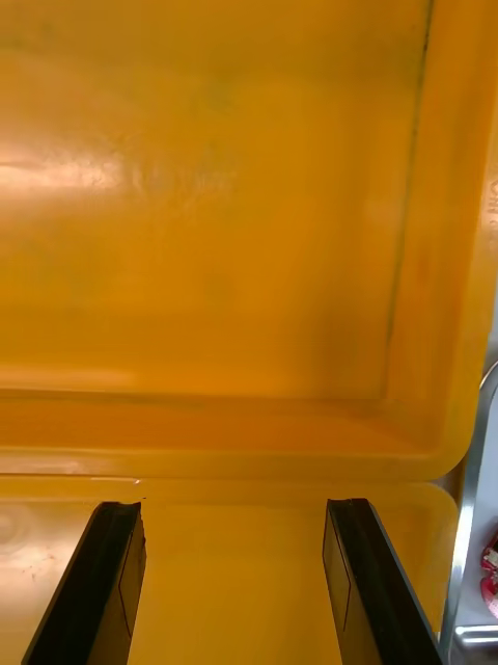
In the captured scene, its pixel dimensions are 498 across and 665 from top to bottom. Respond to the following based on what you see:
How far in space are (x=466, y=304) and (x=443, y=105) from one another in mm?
114

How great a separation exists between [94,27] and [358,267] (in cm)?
20.5

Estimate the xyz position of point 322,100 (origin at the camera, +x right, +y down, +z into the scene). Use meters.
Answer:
(0.049, -0.132, 0.240)

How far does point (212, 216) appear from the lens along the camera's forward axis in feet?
0.809

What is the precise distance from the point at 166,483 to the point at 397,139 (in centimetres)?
23.8

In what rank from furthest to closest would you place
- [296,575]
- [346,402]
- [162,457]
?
[296,575], [346,402], [162,457]

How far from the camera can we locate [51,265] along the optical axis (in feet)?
0.799

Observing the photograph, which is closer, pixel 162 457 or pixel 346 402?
pixel 162 457

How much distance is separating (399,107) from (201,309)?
0.172 m

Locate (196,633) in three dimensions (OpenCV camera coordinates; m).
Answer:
(-0.031, 0.226, 0.293)

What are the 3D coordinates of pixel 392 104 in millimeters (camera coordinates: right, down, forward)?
(93, -131, 244)

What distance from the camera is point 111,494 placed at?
20.3cm

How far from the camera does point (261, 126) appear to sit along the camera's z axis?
24.0cm

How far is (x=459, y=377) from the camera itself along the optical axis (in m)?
0.205

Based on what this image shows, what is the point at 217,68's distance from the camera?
0.233 metres

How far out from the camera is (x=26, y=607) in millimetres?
279

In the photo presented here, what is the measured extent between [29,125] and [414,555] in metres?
0.329

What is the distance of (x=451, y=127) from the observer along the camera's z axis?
0.214 meters

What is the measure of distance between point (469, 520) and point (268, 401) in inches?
6.84

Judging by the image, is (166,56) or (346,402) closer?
(166,56)

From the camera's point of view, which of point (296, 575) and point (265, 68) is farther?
point (296, 575)

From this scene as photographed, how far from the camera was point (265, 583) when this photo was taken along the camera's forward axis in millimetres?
291

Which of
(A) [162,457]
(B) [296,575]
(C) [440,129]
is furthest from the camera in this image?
(B) [296,575]
